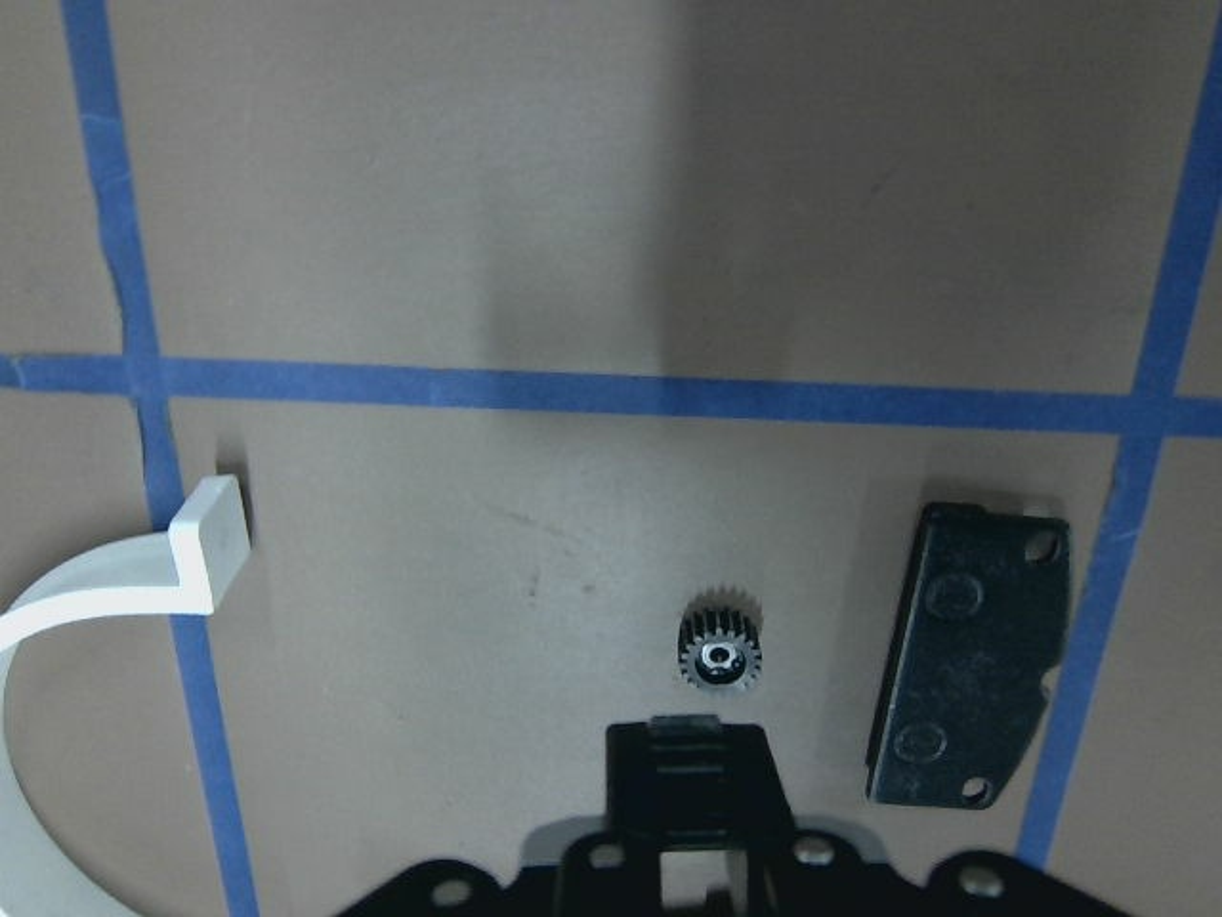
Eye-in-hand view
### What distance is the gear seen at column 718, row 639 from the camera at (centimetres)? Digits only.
22.7

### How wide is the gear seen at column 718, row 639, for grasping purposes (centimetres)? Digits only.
2.0

